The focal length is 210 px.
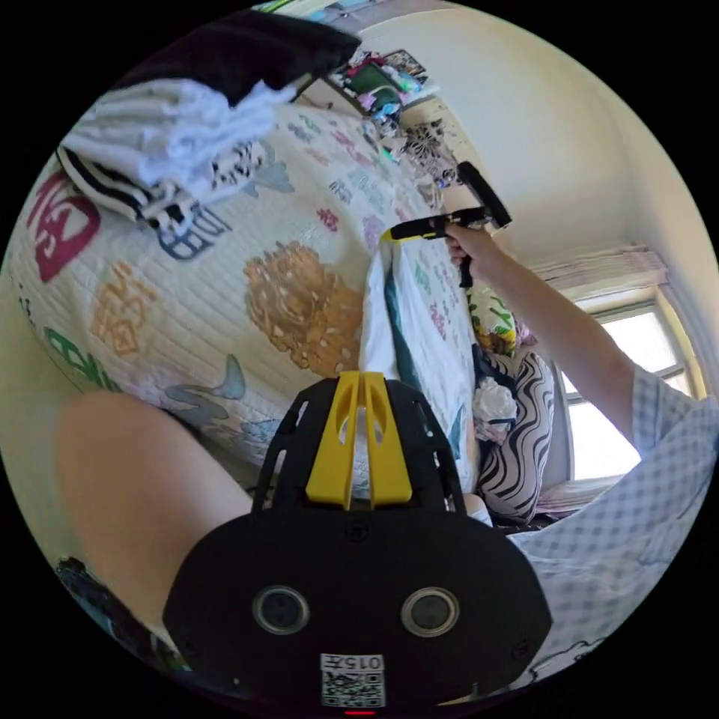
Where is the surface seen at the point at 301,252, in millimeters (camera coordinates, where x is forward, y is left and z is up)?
(246, 79, 151)

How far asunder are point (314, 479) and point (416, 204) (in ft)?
4.044

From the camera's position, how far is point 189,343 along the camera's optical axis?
0.129 metres

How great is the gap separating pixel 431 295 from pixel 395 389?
0.574 metres

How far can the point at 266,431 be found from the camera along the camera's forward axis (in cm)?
18.2

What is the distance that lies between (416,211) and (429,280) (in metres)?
0.488

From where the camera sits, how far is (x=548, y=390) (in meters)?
0.935

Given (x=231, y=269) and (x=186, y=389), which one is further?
(x=231, y=269)

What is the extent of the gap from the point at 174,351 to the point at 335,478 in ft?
0.499

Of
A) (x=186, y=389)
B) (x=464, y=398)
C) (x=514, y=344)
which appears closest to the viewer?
(x=186, y=389)

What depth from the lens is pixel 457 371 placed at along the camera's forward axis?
666 millimetres

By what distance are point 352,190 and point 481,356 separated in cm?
101.7

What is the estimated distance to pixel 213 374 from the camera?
14.3cm

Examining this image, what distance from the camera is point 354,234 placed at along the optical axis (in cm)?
34.4

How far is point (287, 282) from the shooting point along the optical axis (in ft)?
0.723

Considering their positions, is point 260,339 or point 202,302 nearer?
point 202,302

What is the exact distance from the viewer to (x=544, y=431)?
0.762 meters

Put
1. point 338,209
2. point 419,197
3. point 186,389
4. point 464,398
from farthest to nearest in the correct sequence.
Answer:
point 419,197 > point 464,398 > point 338,209 > point 186,389

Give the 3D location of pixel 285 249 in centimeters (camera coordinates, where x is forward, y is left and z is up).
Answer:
(22.6, 9.4, 14.4)

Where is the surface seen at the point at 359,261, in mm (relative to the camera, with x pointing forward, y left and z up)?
(340, 5, 183)

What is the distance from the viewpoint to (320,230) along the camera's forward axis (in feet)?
0.920

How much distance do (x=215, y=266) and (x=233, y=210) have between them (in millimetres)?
88

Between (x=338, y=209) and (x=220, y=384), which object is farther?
(x=338, y=209)
